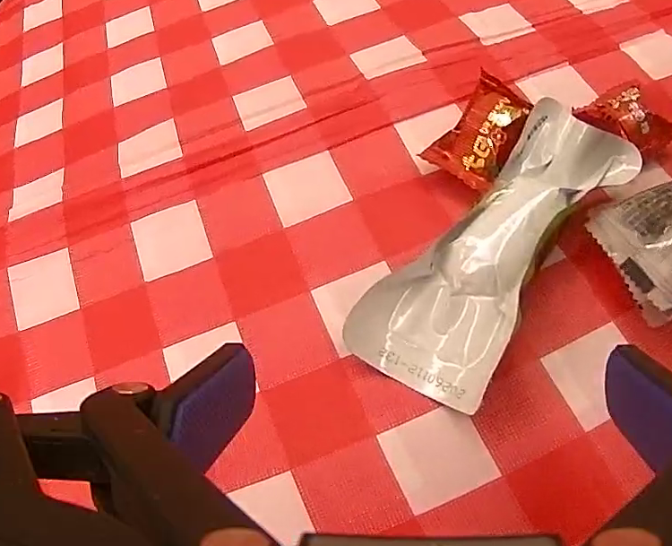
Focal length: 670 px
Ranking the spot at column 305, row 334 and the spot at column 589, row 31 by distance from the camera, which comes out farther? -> The spot at column 589, row 31.
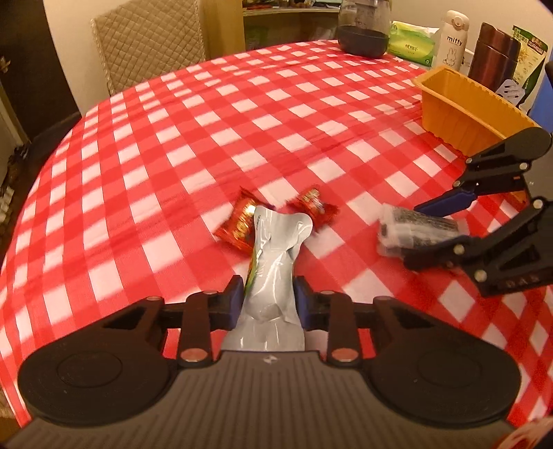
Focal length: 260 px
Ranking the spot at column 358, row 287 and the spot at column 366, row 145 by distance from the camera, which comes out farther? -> The spot at column 366, row 145.
